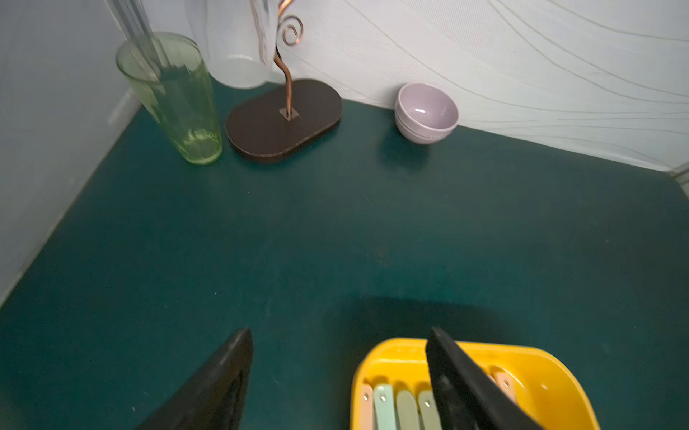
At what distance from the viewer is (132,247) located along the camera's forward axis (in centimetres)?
29.6

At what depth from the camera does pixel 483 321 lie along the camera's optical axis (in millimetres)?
322

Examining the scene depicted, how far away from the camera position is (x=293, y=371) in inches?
10.36

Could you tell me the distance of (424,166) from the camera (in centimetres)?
43.8

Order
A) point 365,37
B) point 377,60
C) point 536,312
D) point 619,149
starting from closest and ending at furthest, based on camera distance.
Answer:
point 536,312 < point 365,37 < point 377,60 < point 619,149

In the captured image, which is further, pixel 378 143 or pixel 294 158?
pixel 378 143

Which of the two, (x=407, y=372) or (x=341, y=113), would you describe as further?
(x=341, y=113)

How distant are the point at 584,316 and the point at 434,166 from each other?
30.0 cm

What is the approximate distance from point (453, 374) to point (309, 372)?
23.7 cm

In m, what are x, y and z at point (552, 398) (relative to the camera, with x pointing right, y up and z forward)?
(0.232, -0.195, 0.264)

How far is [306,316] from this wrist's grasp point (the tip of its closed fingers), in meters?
0.212

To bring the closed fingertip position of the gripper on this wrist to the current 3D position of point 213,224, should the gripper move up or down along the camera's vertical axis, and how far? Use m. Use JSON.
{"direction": "up", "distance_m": 0.031}

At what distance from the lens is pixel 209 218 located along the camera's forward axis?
0.329 metres

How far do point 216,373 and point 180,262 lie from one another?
0.279 metres

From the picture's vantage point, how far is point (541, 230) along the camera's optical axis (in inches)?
16.21

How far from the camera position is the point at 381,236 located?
1.174 ft

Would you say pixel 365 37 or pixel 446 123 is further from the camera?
pixel 446 123

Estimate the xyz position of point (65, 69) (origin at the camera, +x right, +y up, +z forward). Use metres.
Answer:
(-0.375, 0.179, 0.327)

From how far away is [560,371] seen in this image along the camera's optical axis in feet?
0.819

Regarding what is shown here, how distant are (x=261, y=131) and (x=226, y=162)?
72 mm

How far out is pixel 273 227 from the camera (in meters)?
0.337

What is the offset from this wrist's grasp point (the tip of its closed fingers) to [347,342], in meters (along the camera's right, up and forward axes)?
(0.008, -0.097, 0.190)

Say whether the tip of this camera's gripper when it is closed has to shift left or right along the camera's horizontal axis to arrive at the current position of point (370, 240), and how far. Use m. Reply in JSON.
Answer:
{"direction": "right", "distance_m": 0.042}

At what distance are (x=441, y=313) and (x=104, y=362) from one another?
1.247 ft

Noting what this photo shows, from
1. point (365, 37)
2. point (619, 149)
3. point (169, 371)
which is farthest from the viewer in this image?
point (619, 149)

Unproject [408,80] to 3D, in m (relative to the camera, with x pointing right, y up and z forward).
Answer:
(0.126, 0.227, 0.455)

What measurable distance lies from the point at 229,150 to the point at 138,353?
26.8 centimetres
